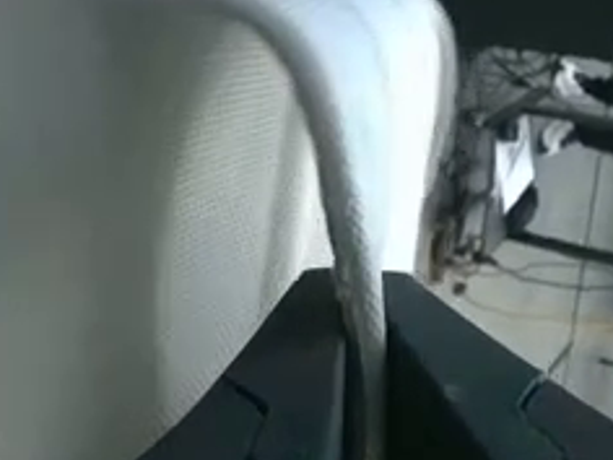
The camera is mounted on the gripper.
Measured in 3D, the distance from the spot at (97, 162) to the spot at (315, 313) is 0.05 m.
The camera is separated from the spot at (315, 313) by 0.09 m.
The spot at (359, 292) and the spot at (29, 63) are 0.06 m apart.
